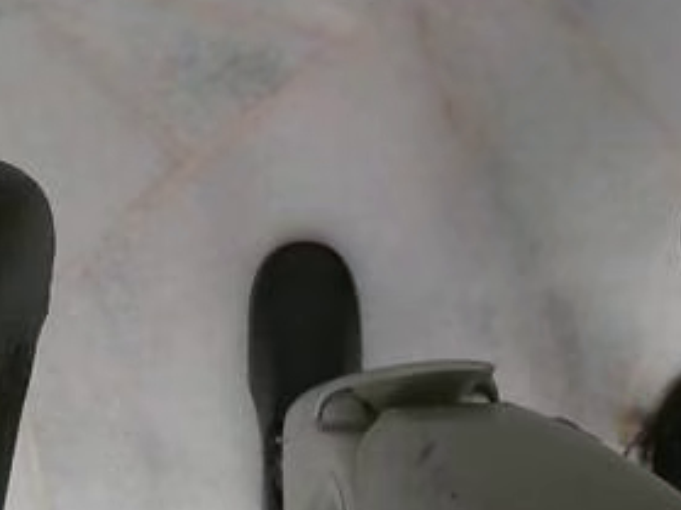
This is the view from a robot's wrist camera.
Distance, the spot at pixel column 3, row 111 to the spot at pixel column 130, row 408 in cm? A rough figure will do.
20 centimeters

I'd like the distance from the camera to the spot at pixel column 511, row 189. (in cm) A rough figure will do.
62 centimeters

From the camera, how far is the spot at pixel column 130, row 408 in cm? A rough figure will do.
61 centimeters

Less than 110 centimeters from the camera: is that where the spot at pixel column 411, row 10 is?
yep

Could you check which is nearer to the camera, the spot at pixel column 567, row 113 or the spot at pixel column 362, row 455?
the spot at pixel column 362, row 455

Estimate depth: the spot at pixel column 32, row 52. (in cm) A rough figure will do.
60 centimeters

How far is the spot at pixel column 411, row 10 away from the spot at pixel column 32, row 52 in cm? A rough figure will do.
24 centimeters

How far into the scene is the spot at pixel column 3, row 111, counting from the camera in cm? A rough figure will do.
60 centimeters

